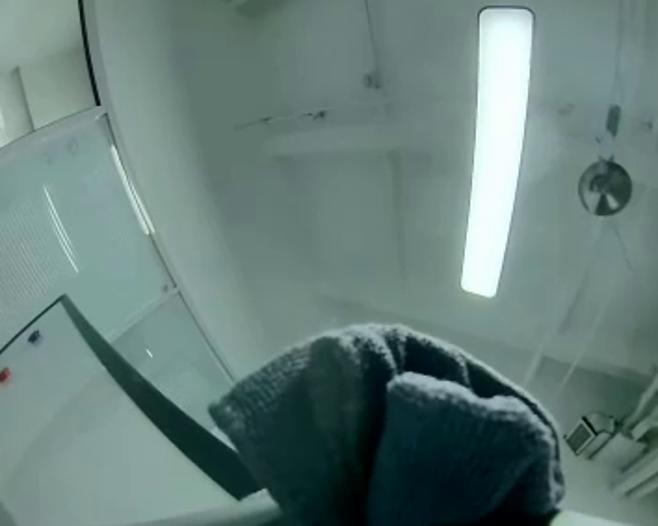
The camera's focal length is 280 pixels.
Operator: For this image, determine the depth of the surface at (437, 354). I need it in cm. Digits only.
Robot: 8
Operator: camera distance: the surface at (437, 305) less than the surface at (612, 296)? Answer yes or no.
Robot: no
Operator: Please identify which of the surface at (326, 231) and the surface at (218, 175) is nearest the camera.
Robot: surface at (218, 175)
